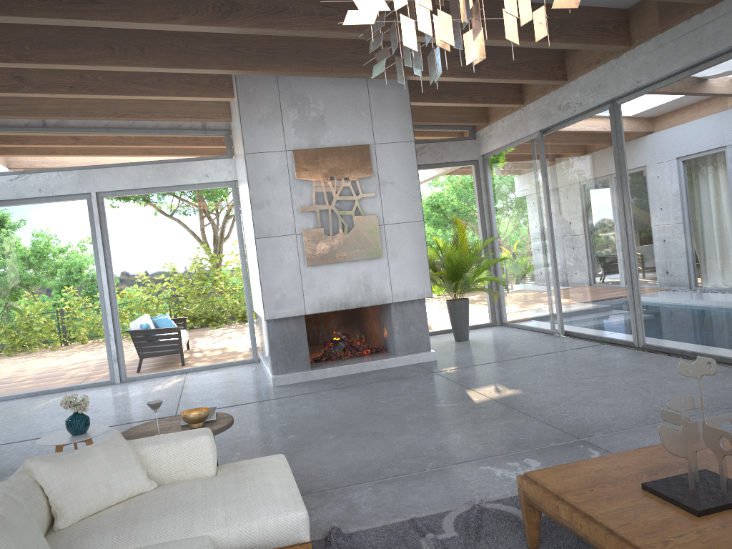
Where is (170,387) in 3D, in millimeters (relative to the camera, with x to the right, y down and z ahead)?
(-2472, 1432, 8014)

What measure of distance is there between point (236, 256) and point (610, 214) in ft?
16.9

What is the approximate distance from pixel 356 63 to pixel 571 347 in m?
4.12

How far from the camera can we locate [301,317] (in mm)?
7491

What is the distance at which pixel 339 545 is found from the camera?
9.93 ft

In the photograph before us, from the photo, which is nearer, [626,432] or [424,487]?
[424,487]

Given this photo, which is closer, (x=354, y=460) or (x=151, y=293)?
(x=354, y=460)

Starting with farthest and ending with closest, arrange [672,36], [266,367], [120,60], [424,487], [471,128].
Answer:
[471,128], [266,367], [120,60], [672,36], [424,487]

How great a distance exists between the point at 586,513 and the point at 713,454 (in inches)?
31.8

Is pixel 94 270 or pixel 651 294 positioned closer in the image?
pixel 651 294

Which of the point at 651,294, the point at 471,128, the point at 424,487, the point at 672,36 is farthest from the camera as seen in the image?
the point at 471,128

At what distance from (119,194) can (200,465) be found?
639cm

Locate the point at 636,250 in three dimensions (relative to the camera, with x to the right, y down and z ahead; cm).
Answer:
(294, -26, 690)

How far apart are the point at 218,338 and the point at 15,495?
696cm

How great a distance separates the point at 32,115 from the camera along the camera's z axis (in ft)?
26.6

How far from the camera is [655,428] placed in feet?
13.9

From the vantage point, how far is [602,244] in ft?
24.5

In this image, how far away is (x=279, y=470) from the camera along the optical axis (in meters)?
3.39

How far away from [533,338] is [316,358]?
9.59ft

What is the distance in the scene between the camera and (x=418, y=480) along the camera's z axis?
12.5ft

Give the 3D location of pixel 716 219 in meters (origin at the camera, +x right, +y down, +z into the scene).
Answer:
(3.19, -0.50, 5.76)

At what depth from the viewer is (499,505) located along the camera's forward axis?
330 cm

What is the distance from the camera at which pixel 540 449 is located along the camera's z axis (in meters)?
4.09
